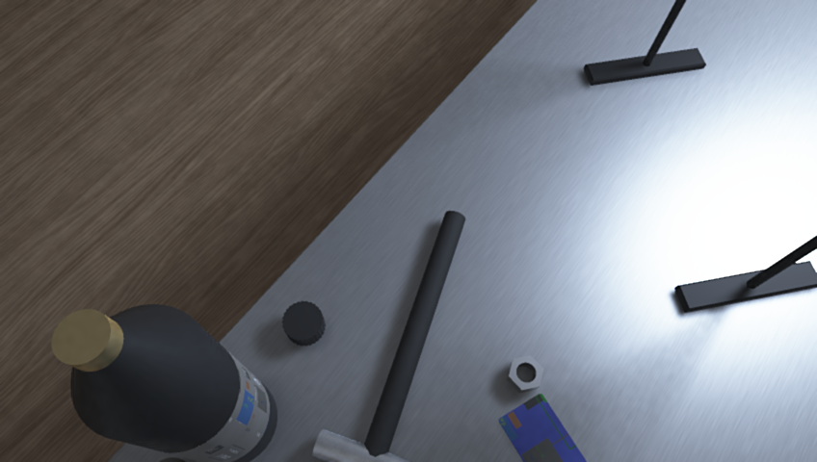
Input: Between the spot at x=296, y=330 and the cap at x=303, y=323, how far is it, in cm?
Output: Looks like 1.0 centimeters.
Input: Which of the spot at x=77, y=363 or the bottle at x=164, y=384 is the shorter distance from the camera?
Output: That's the spot at x=77, y=363.
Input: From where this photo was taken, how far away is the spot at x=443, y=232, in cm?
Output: Close to 65.4 centimeters.
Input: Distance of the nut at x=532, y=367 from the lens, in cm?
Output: 60.2 centimeters or so.
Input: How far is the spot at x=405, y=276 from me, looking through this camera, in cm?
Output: 65.6 centimeters.
